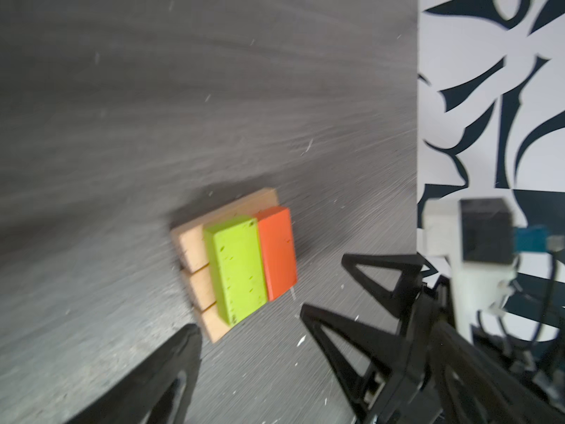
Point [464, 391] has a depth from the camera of 7.4 centimetres.
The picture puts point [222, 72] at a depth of 16.2 centimetres.
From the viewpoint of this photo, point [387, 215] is 37.6 centimetres away.
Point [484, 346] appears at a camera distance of 13.6 centimetres.
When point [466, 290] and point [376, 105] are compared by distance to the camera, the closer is point [466, 290].
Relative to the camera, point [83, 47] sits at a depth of 11.8 centimetres.
